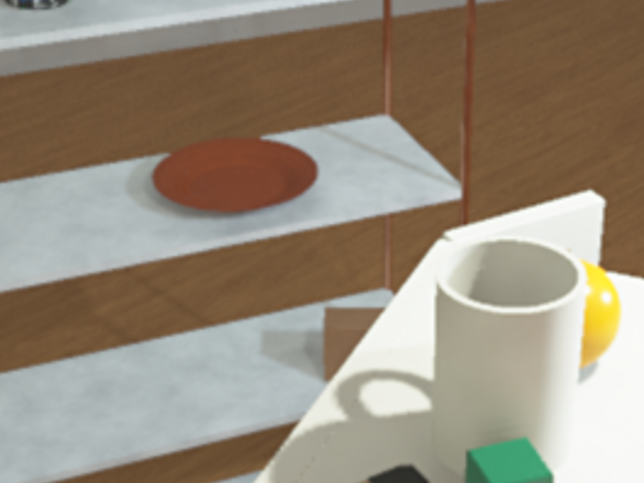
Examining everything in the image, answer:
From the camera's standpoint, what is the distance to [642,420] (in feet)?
2.344

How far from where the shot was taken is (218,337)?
2.142 meters

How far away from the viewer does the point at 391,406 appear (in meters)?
0.732

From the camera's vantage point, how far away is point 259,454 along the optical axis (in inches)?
93.96
